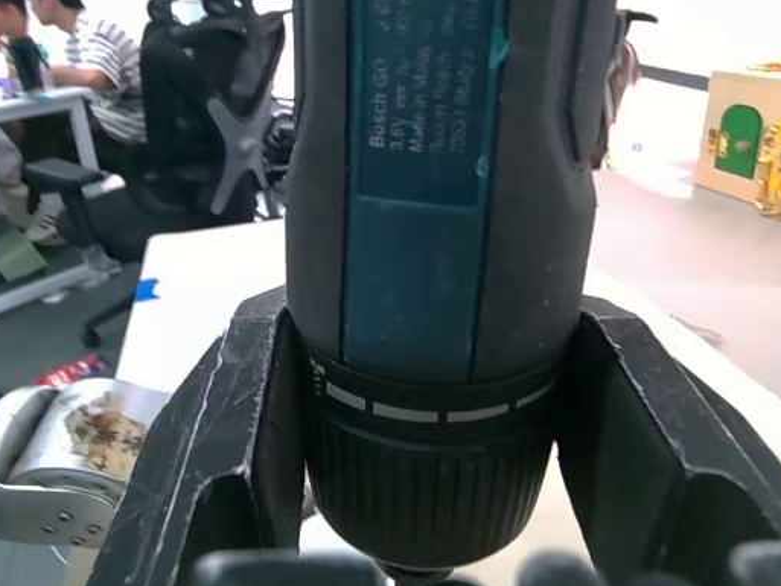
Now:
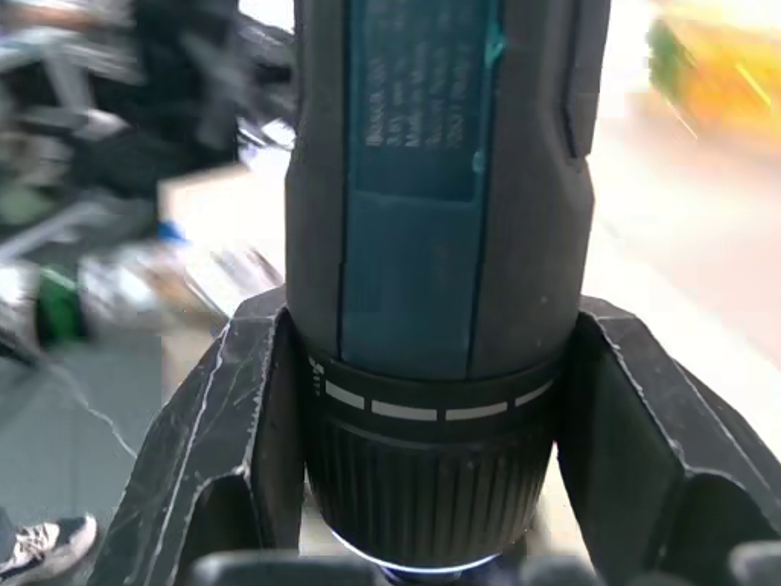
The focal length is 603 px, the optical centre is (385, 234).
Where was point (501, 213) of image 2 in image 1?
on the gripper
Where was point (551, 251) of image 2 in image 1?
on the gripper
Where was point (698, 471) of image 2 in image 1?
on the gripper
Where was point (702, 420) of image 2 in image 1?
on the gripper
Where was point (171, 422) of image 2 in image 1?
on the gripper
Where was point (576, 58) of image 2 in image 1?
on the gripper
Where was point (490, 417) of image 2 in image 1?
on the gripper
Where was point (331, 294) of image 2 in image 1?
on the gripper
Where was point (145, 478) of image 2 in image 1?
on the gripper
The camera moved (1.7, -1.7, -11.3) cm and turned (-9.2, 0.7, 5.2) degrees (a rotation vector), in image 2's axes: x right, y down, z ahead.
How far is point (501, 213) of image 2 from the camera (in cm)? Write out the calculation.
Same point in image 1: it moves with the camera, so can't triangulate
Depth by eye ~ 6.1 cm
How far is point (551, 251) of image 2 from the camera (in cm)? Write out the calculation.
Same point in image 1: it moves with the camera, so can't triangulate
Depth by eye ~ 6.5 cm
